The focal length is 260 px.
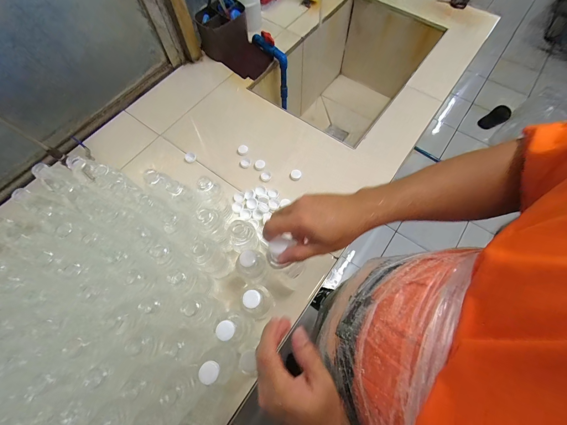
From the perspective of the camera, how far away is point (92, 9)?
614 millimetres

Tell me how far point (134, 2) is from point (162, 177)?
0.54 m

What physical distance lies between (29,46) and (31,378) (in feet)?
2.21

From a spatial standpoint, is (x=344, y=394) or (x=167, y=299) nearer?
(x=344, y=394)

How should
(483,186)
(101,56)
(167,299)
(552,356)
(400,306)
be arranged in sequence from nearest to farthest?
(552,356) < (400,306) < (483,186) < (167,299) < (101,56)

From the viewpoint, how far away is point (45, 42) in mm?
590

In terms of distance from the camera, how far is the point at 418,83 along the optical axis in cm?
126.3

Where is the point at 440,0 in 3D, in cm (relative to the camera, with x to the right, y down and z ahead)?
(66.3, -89.5, 109.1)

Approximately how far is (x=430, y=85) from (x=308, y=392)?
1.47 metres

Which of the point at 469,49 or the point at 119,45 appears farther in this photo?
the point at 469,49

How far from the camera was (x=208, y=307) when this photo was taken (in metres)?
0.46

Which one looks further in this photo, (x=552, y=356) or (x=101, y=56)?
(x=101, y=56)

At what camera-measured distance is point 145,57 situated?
0.78 m

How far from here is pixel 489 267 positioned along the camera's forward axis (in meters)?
0.22

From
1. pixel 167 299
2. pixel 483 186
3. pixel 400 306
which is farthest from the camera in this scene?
pixel 167 299

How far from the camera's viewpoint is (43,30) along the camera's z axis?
1.885ft

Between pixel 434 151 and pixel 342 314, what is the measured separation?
259.6cm

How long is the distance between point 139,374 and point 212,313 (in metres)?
0.13

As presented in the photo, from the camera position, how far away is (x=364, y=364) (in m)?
0.28

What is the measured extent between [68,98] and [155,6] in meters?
0.35

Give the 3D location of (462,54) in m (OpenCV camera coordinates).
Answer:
(0.770, -0.682, 1.112)

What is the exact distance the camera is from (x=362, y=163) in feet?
2.53

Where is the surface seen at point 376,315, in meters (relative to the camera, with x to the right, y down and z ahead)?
(0.106, 0.117, 0.294)
